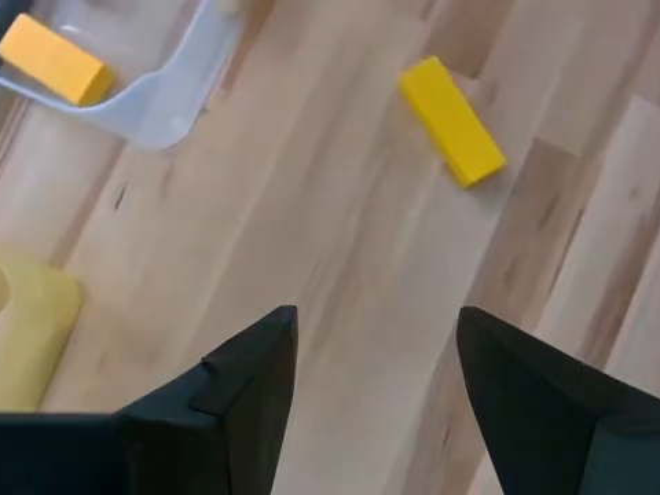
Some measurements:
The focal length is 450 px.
(1) whats the distance to the translucent yellow plastic tub at x=14, y=286 from the gripper fingers
Answer in inches. Format: JSON
Solution: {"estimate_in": 7}
